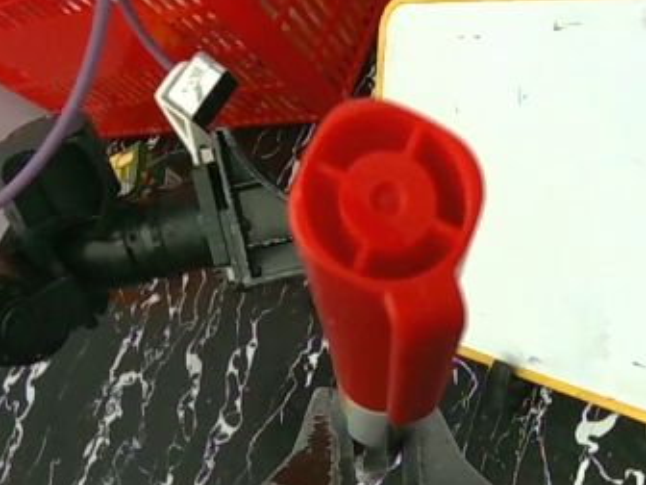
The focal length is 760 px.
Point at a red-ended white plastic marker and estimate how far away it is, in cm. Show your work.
Pixel: (387, 197)
Edges: (304, 263), (458, 285)
Size in pixels = sqrt((458 - 304)^2 + (285 - 263)^2) = 156 px
Physical size: about 1.4 cm
Depth = focal length * physical size / size in pixels = 760 * 1.4 / 156 = 6.8 cm
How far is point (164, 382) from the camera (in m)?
0.638
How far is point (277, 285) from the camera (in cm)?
61.4
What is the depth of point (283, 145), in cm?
68.8
